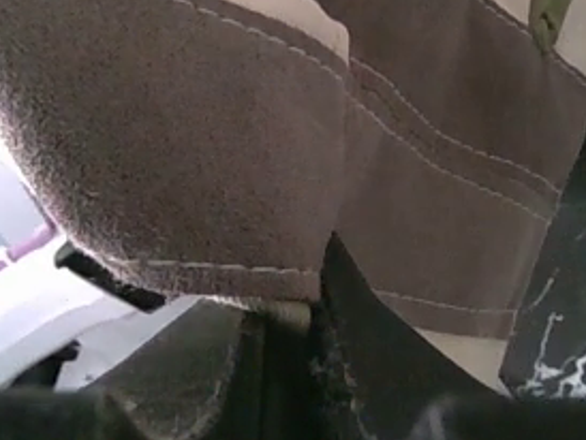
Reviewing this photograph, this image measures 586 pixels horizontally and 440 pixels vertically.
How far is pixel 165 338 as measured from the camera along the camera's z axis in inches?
3.75

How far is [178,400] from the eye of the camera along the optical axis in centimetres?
7.7

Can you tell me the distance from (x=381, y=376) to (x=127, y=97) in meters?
0.041

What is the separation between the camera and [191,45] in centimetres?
9.6

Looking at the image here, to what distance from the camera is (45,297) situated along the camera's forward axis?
1.473 ft

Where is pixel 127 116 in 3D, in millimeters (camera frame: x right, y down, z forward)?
(-19, -12, 94)

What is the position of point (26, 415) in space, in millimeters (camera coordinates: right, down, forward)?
(-10, 8, 34)

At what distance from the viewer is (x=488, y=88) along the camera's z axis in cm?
18.1

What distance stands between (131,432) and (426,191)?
14.3 cm

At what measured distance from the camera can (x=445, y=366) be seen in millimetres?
88

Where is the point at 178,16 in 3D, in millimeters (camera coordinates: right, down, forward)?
(-13, -23, 94)

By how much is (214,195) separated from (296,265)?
1.7 cm

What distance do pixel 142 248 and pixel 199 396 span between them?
1.06 inches

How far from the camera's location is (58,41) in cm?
8.8

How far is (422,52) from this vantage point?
0.161m

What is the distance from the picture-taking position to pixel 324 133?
11.4 cm

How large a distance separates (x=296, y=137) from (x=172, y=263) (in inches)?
0.90
